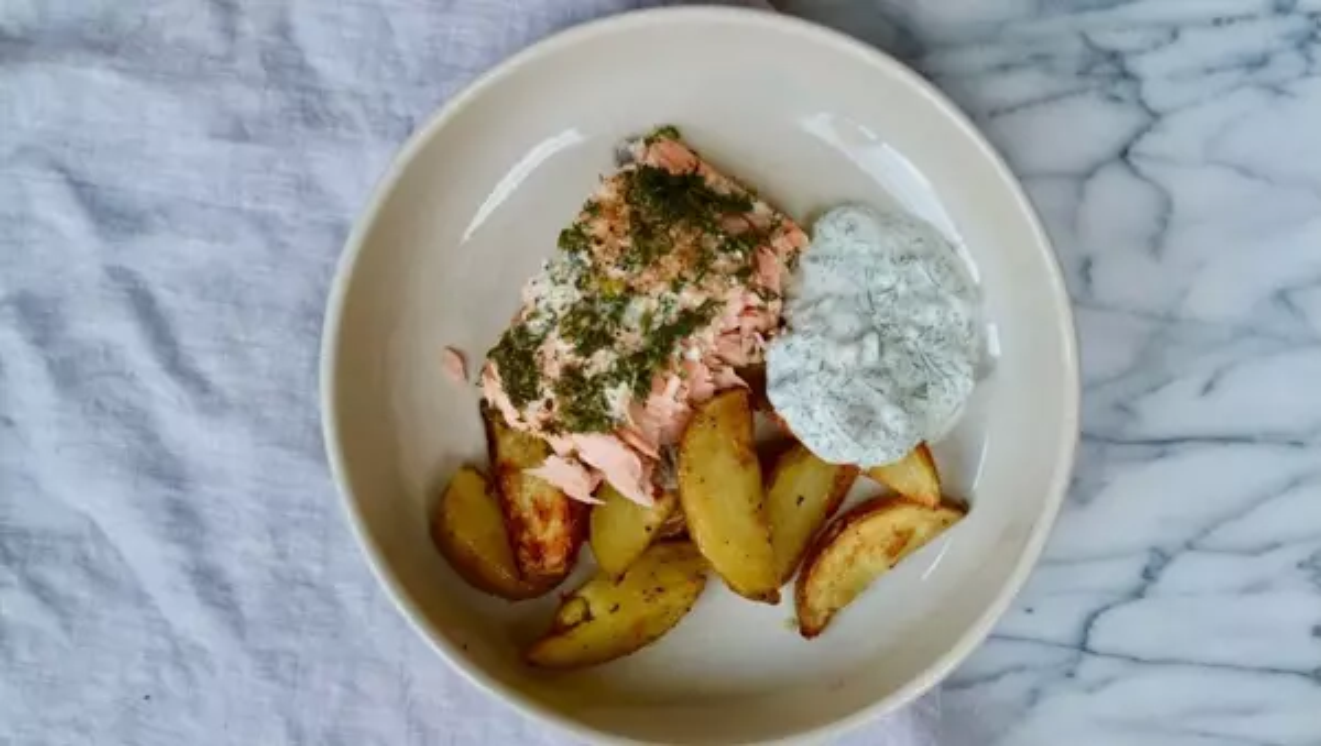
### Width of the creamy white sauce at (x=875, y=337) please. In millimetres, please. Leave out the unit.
62

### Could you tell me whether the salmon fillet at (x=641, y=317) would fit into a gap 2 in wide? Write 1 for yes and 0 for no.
0

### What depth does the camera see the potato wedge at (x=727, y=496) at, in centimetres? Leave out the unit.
81.6

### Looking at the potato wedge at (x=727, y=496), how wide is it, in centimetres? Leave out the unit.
2.5

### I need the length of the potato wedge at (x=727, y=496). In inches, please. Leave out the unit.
2.5

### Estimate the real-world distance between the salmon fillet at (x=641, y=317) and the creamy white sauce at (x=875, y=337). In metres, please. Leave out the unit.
0.074

